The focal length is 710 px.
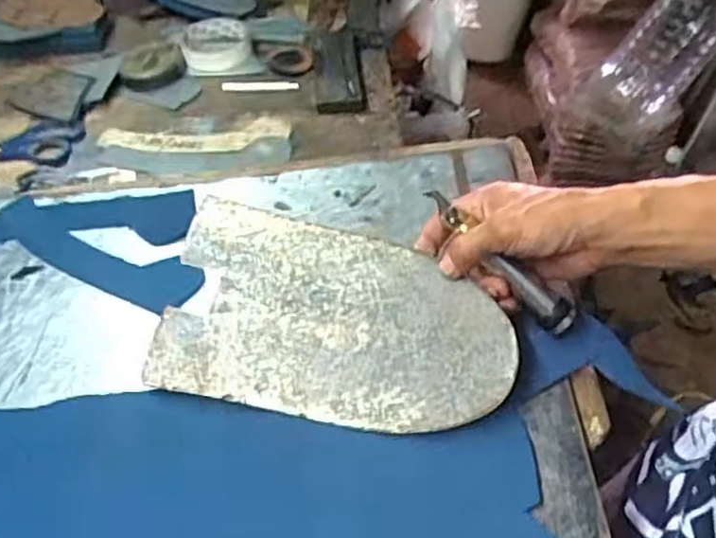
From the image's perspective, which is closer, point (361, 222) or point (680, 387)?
point (361, 222)

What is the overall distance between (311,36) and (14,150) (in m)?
0.380

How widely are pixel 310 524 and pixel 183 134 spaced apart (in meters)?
0.463

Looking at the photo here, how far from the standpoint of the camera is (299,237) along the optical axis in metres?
0.547

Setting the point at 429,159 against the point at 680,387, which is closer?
the point at 429,159

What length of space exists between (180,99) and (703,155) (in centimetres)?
149.2

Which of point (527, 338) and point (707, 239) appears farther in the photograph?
point (527, 338)

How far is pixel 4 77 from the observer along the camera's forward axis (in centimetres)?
86.2

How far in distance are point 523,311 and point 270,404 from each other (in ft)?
0.645

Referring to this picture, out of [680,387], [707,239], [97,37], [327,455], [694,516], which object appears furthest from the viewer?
[680,387]

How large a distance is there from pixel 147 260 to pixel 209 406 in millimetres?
182

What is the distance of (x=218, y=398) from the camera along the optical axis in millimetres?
515

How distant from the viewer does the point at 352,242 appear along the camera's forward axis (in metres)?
0.538

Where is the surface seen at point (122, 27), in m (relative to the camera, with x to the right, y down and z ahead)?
(-0.320, -0.327, 0.965)

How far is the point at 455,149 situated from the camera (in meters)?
0.677

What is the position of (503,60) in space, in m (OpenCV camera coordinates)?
(0.483, -0.692, 2.351)

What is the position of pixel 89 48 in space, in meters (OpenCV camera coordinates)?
(-0.354, -0.289, 0.934)

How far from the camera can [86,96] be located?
82.1 cm

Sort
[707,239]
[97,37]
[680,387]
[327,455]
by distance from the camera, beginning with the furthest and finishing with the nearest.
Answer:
[680,387] > [97,37] > [327,455] > [707,239]

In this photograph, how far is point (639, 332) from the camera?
1.659m

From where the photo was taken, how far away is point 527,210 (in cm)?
47.1

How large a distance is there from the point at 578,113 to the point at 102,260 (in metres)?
1.422

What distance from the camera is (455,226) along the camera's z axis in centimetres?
52.0
